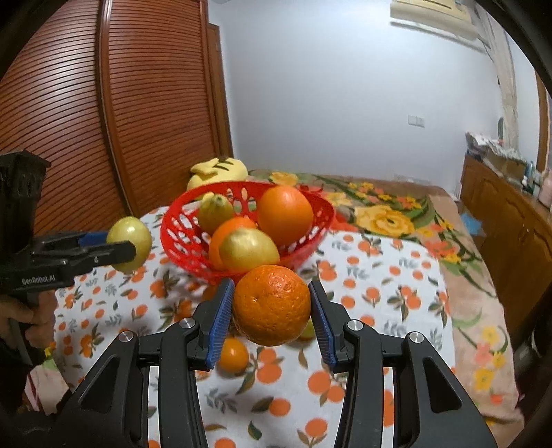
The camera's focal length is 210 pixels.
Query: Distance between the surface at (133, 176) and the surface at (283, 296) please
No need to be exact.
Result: Roughly 95 centimetres
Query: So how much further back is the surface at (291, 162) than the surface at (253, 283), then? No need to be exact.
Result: Roughly 209 centimetres
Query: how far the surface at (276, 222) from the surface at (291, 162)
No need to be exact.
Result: Roughly 206 centimetres
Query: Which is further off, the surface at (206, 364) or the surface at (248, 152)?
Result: The surface at (248, 152)
